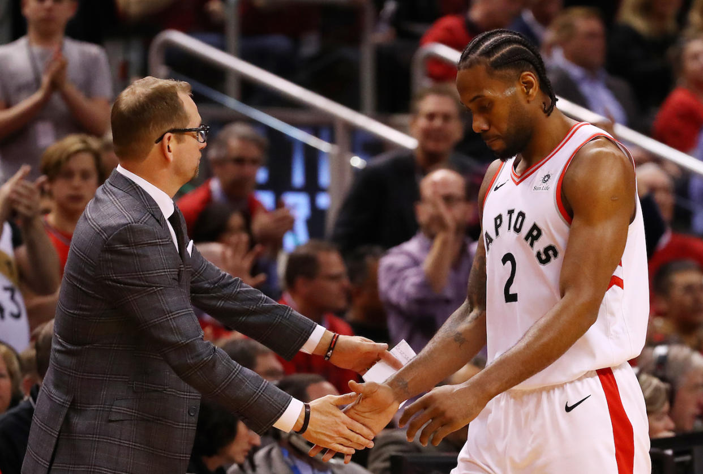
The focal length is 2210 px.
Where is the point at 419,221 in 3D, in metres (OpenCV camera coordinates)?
(0.44, -0.10, 14.36)

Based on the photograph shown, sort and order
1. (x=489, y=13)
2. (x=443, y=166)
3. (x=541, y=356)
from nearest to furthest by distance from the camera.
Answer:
(x=541, y=356)
(x=443, y=166)
(x=489, y=13)

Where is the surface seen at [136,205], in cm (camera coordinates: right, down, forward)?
(-69, -10, 709)

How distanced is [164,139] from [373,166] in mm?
7742

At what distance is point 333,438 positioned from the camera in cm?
762

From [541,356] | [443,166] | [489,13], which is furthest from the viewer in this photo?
[489,13]

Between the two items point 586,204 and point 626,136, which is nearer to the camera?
point 586,204

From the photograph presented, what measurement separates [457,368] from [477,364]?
4.11 meters

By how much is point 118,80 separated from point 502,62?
8963 mm

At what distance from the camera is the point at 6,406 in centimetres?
1025

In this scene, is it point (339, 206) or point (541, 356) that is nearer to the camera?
point (541, 356)

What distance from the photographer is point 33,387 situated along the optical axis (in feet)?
31.3

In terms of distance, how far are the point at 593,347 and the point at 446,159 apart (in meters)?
7.93

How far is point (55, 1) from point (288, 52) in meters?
5.23

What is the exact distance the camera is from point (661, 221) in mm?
13680

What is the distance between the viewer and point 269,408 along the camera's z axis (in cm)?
732

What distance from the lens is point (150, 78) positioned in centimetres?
734

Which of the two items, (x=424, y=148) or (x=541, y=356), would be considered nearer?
(x=541, y=356)

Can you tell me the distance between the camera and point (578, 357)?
23.6 feet

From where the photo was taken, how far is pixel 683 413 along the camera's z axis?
12445 mm

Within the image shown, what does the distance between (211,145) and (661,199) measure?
10.7 feet

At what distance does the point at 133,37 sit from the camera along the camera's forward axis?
1670 cm

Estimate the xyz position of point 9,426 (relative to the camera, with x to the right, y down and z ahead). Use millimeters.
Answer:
(-1425, 790, 9195)
